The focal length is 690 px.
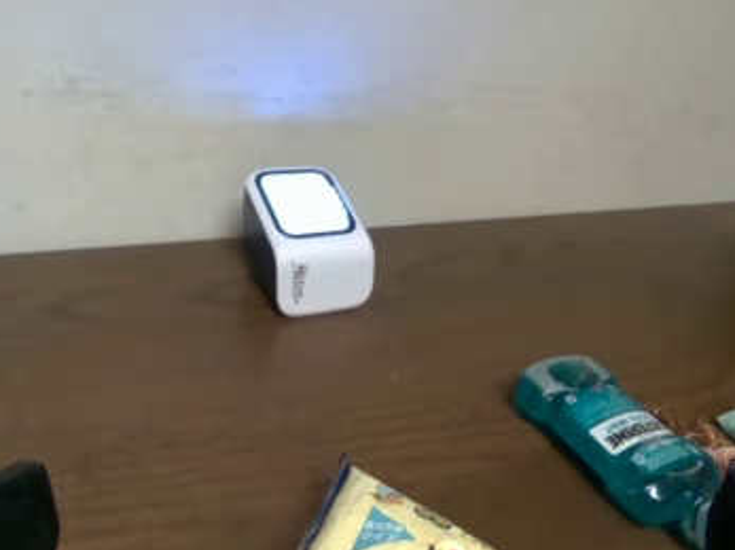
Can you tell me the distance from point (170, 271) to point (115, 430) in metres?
0.208

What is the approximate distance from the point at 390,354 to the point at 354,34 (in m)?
0.308

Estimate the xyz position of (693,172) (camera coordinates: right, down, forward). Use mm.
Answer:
(456, -144, 949)

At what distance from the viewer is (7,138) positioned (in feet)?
1.840

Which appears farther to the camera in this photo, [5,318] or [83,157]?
[83,157]

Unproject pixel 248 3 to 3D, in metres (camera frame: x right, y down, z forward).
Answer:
(-0.103, -0.236, 0.592)

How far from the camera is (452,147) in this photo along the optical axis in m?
0.754

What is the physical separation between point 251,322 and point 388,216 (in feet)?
0.832

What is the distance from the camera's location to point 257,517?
0.388 metres

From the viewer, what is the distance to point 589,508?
0.426 meters

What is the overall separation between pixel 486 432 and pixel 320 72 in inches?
14.51

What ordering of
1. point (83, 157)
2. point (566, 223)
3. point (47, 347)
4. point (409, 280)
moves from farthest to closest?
point (566, 223) → point (409, 280) → point (83, 157) → point (47, 347)

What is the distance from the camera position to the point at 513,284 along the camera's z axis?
68.2 cm

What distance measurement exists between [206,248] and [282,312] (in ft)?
0.464

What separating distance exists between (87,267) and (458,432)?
1.150 feet

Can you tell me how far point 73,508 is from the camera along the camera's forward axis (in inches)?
14.78

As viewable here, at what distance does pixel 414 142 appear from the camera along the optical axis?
729 millimetres

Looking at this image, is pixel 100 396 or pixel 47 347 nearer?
pixel 100 396

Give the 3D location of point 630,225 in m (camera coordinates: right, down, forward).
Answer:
(0.336, -0.064, 0.872)

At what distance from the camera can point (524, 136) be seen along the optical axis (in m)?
0.790

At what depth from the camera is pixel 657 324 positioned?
65.0cm

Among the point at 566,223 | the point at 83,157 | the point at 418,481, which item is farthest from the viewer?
the point at 566,223

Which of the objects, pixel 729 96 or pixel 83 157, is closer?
pixel 83 157
